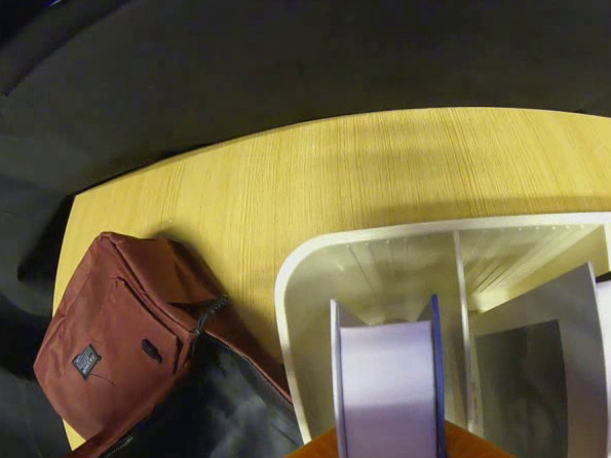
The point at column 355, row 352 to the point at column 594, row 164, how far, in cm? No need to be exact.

41 centimeters.

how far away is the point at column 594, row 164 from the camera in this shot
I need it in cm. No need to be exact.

29 centimeters.

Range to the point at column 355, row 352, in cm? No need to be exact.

11 centimeters.

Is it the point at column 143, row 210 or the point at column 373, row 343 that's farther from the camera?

The point at column 143, row 210.

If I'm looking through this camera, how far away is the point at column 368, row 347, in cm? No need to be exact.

11 centimeters.

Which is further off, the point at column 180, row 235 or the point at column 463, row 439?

The point at column 180, row 235.

